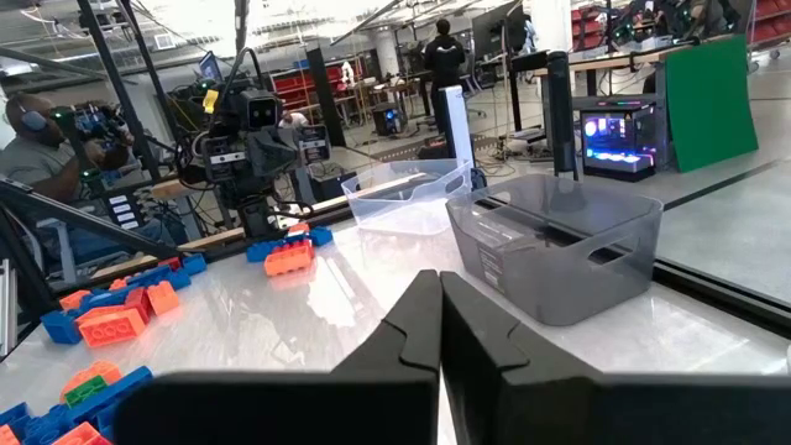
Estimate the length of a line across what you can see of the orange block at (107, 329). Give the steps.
Actual size ≈ 8.2 cm
Edge pixels: (83, 335), (141, 321)
Size in the image = √((141 − 83)² + (335 − 321)²) = 60 px
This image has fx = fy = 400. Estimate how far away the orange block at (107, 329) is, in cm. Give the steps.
Distance = focal length × actual size ÷ size in the image = 400 × 8.2 ÷ 60 = 54.7 cm
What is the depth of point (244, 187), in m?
0.70
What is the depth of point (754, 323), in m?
0.35
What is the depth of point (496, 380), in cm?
6.1
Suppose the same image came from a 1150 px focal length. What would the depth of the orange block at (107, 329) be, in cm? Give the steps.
Distance = focal length × actual size ÷ size in the image = 1150 × 8.2 ÷ 60 = 157.2 cm
